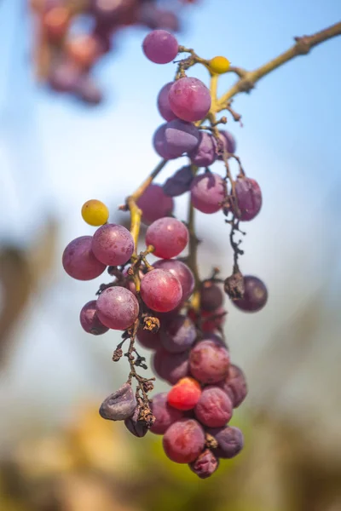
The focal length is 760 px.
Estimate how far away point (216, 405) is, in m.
0.302
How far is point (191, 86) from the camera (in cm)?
27.5
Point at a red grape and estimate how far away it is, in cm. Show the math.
Position in the image: (82, 260)
Endpoints: (72, 240), (90, 279)
Apparent size = √((90 - 72)² + (279 - 240)²) = 43 px
True size ≈ 1.6 cm
Distance = focal length × true size / apparent size = 760 × 1.6 / 43 = 28.3 cm
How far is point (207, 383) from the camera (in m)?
0.315
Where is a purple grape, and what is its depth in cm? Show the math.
Position in the image: (189, 99)
Endpoints: (180, 78), (200, 119)
Apparent size = √((200 - 180)² + (119 - 78)²) = 46 px
True size ≈ 1.7 cm
Distance = focal length × true size / apparent size = 760 × 1.7 / 46 = 28.1 cm
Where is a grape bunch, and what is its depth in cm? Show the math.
Position in the image: (175, 275)
Endpoints: (171, 459), (175, 40)
Apparent size = √((175 - 171)² + (459 - 40)²) = 419 px
True size ≈ 16.4 cm
Distance = focal length × true size / apparent size = 760 × 16.4 / 419 = 29.7 cm
